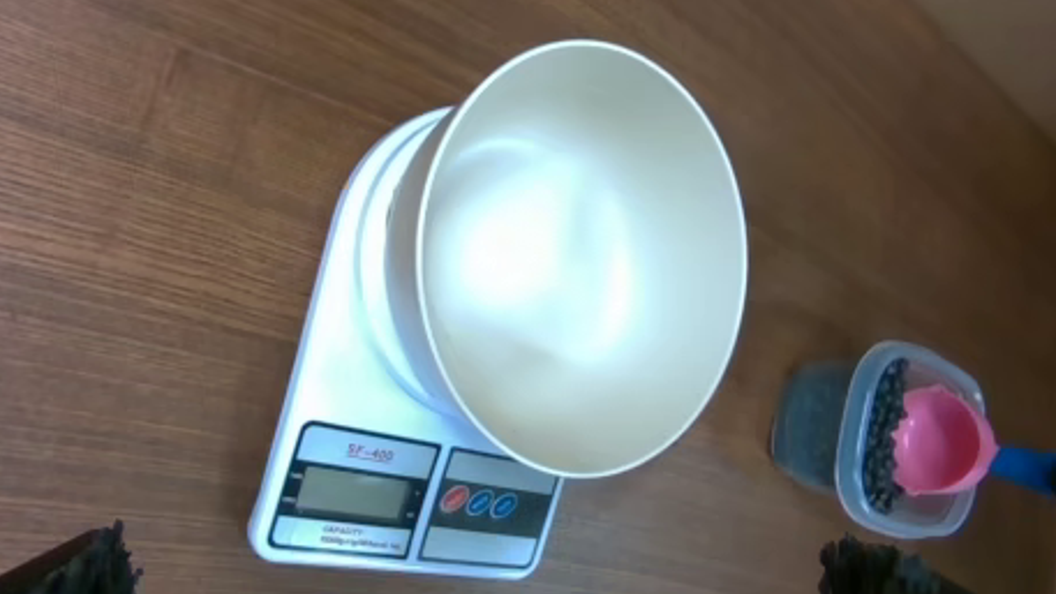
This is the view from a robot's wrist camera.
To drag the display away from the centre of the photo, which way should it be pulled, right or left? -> Left
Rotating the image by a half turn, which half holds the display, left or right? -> Right
